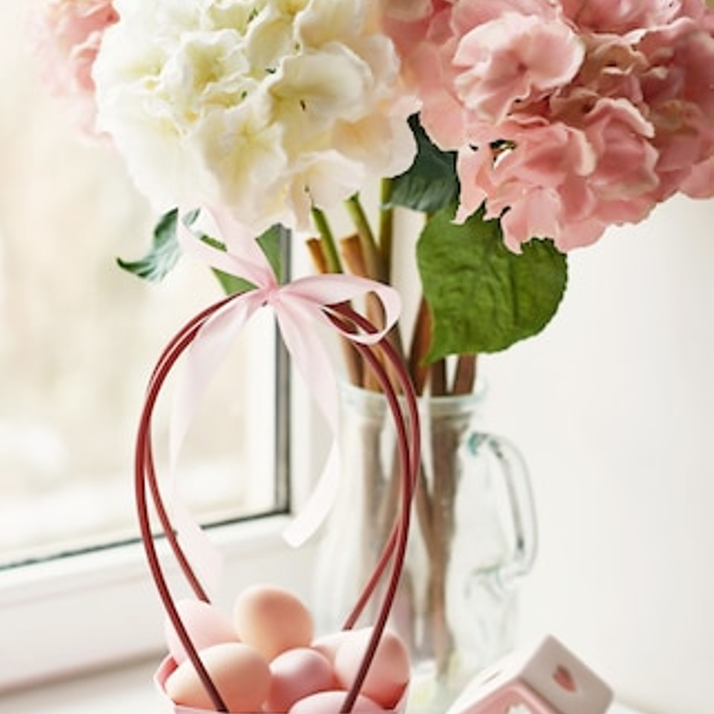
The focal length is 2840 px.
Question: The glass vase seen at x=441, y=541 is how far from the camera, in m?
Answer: 1.694

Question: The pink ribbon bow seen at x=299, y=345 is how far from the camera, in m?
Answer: 1.496

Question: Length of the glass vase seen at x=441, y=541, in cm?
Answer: 18.8

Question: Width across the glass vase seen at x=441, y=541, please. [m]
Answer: 0.132

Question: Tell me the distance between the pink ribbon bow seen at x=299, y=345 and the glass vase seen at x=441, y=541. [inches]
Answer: 9.6

